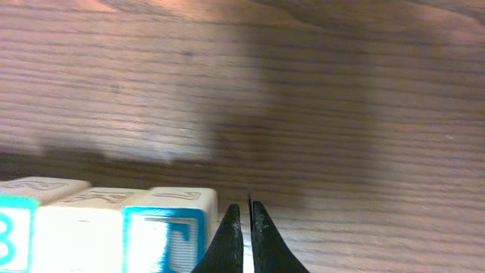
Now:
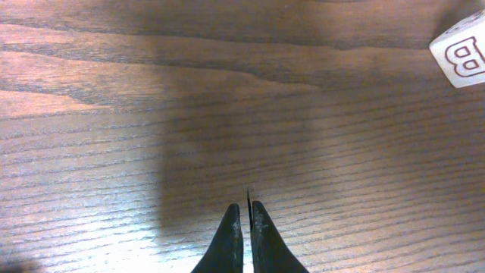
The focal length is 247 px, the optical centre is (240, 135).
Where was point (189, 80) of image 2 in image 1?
[404, 15]
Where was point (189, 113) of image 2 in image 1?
[397, 49]
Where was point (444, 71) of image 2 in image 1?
out of view
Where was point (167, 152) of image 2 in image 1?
[368, 85]
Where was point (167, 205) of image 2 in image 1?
[357, 137]
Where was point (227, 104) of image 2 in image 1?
[439, 47]
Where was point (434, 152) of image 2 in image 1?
out of view
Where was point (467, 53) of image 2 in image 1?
out of view
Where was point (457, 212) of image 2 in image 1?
out of view
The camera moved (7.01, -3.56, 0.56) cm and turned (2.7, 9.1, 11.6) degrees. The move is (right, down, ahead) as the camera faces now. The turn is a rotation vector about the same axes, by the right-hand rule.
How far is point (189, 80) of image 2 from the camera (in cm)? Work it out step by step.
Same point in image 1: (404, 15)
Lens distortion: small
With the camera's turn undone = (404, 15) rotated by (-2.7, -9.1, -11.6) degrees = (327, 14)
Parallax in x = 327 - 189 = 138 px
Pixels from centre = 327 - 240 = 87 px
Depth = (focal length * move right - pixels from centre * move ahead) / parallax = (247 * 7.01 - 87 * 0.56) / 138 = (1731.47 - 48.72) / 138 = 1682.75 / 138 = 12.2 cm
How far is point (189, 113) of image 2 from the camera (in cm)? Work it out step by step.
Same point in image 1: (397, 49)
Lens distortion: small
With the camera's turn undone = (397, 49) rotated by (-2.7, -9.1, -11.6) degrees = (328, 44)
Parallax in x = 328 - 189 = 139 px
Pixels from centre = 328 - 240 = 88 px
Depth = (focal length * move right - pixels from centre * move ahead) / parallax = (247 * 7.01 - 88 * 0.56) / 139 = (1731.47 - 49.28) / 139 = 1682.19 / 139 = 12.1 cm
